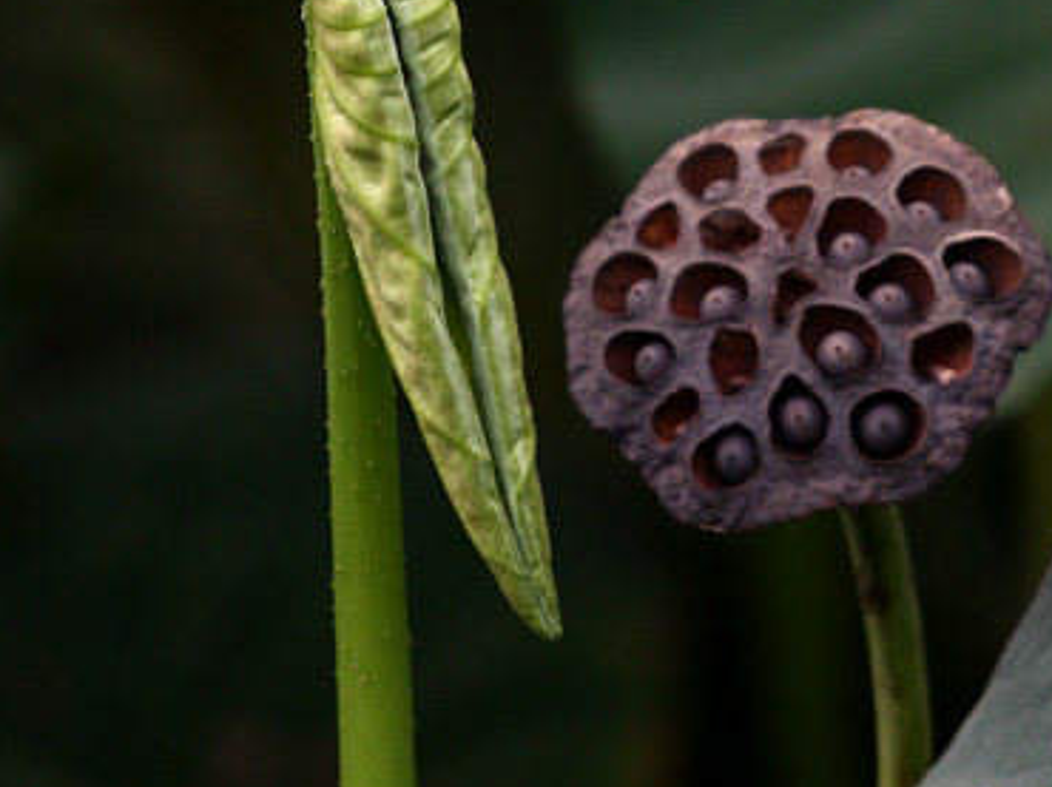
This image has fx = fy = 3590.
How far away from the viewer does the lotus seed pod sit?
Maybe 69.8cm.
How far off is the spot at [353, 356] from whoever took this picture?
The camera is 67.9cm from the spot at [353, 356].
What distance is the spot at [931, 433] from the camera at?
Close to 69.3cm.
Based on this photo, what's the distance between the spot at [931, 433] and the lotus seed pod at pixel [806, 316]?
Estimated: 3.3cm.
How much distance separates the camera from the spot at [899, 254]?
The spot at [899, 254] sits about 70.1cm away.
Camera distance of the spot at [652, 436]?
70.8cm, roughly.
